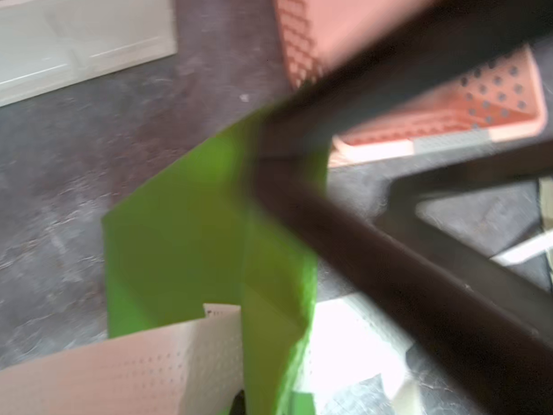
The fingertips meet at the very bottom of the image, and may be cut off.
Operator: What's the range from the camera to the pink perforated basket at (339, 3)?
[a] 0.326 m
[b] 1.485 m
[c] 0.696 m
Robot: [a] 0.326 m
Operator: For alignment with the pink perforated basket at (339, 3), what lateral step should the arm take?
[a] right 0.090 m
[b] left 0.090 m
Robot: [a] right 0.090 m
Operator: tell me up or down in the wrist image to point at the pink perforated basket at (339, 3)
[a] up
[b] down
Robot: [a] up
